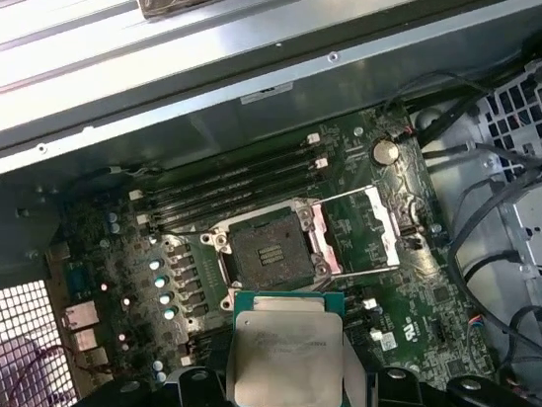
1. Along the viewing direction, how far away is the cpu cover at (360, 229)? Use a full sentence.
The cpu cover at (360, 229) lies at roughly 0.32 meters from the camera.
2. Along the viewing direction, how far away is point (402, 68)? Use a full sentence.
Point (402, 68) lies at roughly 0.24 meters from the camera.
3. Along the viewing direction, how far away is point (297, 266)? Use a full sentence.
Point (297, 266) lies at roughly 0.31 meters from the camera.
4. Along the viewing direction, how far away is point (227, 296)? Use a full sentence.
Point (227, 296) lies at roughly 0.32 meters from the camera.
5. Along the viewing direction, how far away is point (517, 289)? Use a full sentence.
Point (517, 289) lies at roughly 0.33 meters from the camera.
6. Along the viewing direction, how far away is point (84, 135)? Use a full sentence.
Point (84, 135) lies at roughly 0.17 meters from the camera.
